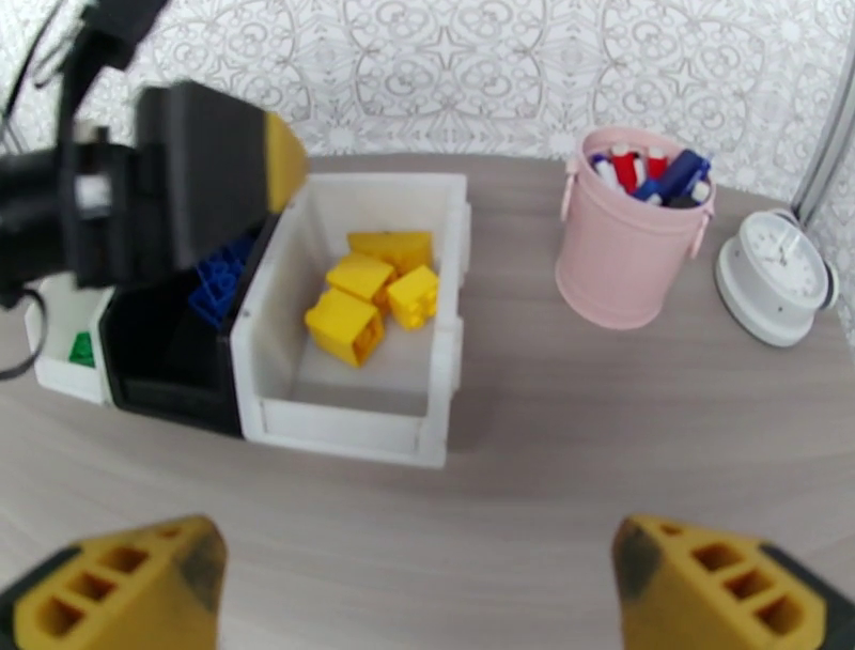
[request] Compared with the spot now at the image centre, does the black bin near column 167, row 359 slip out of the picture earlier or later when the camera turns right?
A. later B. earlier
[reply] B
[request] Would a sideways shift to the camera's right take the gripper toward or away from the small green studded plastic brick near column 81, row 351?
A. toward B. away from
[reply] B
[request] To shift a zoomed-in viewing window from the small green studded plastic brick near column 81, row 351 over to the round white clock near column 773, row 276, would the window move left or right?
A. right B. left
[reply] A
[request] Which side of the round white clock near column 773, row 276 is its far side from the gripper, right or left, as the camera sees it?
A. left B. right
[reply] B
